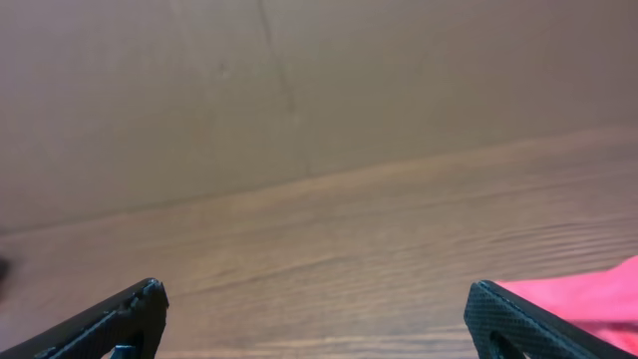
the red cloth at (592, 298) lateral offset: Right: 9.3 inches.
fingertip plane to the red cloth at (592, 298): 5.4 inches.
